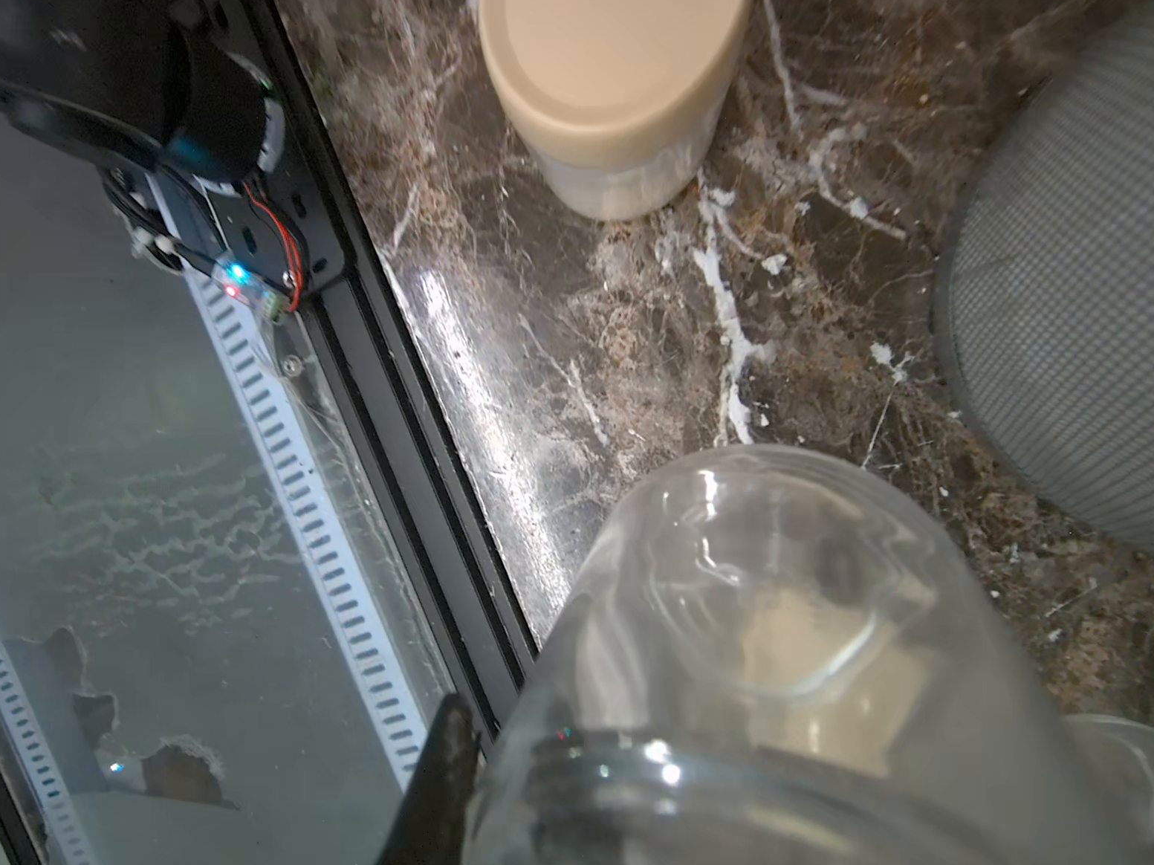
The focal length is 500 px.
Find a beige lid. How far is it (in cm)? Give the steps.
Location: (612, 67)
Edges: (492, 79), (730, 79)
Span in pixels = 730 − 492 = 238 px
Physical span ≈ 7.2 cm
Distance from the camera = focal length × physical span ÷ span in pixels = 500 × 7.2 ÷ 238 = 15.1 cm
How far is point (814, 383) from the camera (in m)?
0.245
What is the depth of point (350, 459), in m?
0.314
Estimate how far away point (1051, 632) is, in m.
0.233
